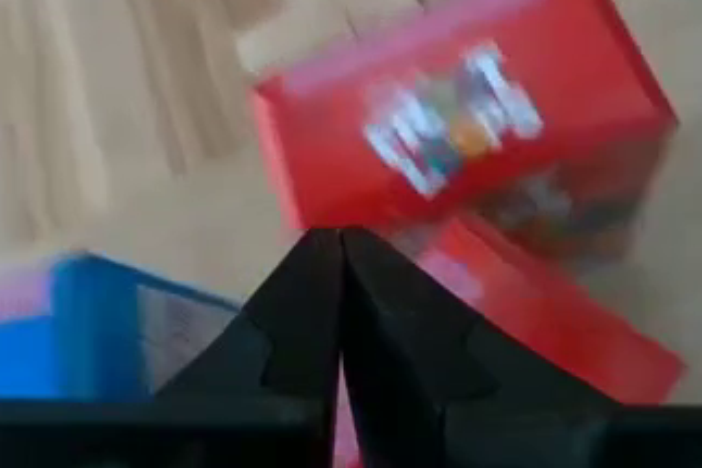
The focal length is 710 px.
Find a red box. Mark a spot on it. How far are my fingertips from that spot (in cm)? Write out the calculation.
Where the fingertips would meet: at (346, 262), depth ~ 11.0 cm
Red box: at (490, 107), depth ~ 12.5 cm
Ahead = object depth - fingertip depth = 12.5 - 11.0 = 1.5 cm
Right of the fingertips ~ 2.7 cm
Down from the fingertips ~ -2.5 cm
Straight-line distance = sqrt(ahead**2 + right**2 + down**2) = sqrt(1.5**2 + 2.7**2 + (-2.5)**2) = 4.0 cm
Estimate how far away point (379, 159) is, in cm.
13.0
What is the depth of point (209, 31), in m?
0.375
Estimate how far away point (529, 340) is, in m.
0.113
